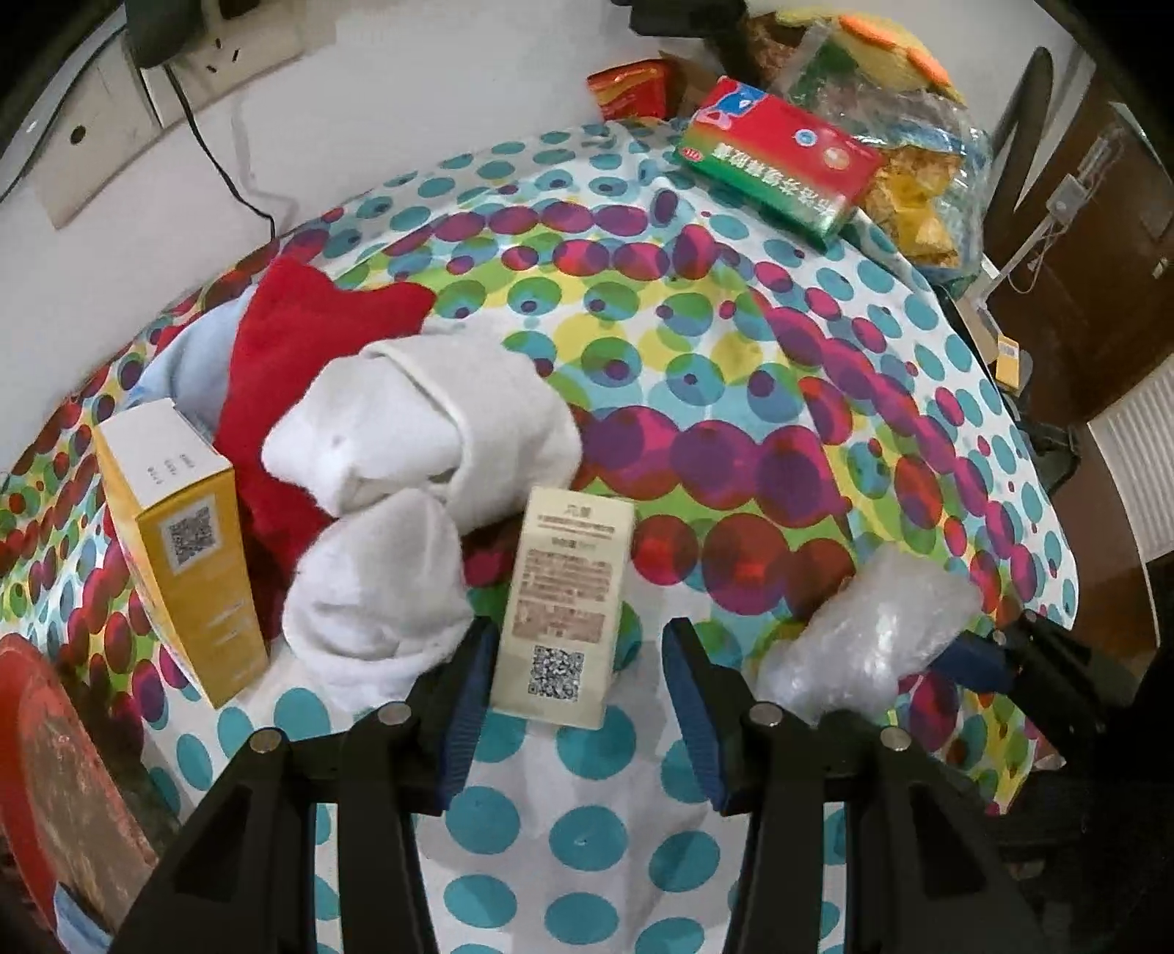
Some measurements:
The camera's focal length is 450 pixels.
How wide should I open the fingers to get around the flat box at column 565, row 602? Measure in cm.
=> 2.9
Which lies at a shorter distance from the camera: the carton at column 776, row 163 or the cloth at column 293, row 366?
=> cloth
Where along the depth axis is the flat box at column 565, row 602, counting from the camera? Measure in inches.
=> 4.4
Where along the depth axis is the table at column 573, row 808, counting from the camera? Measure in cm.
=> 11.9
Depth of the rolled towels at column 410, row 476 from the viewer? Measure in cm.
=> 9.4
